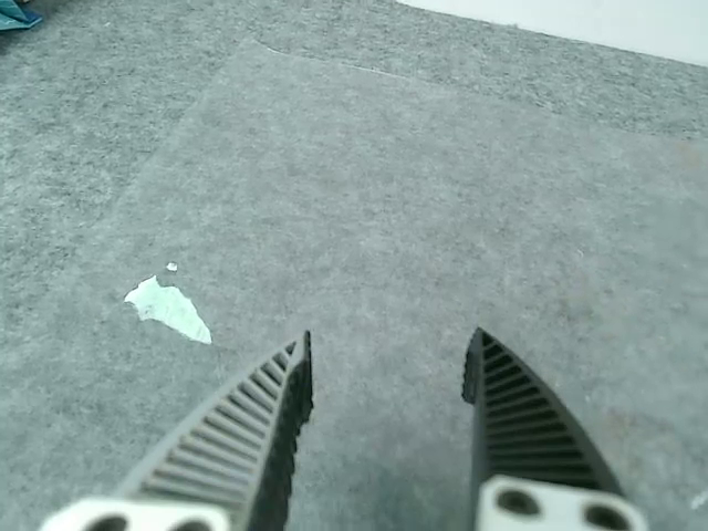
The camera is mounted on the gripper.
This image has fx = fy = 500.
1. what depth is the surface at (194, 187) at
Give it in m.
~0.266 m
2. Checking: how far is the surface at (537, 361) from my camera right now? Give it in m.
~0.222 m
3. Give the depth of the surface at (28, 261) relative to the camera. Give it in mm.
~229 mm
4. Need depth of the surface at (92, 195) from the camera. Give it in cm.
~25.7 cm
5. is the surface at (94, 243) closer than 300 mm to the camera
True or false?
true
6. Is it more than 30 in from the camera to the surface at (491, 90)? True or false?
false
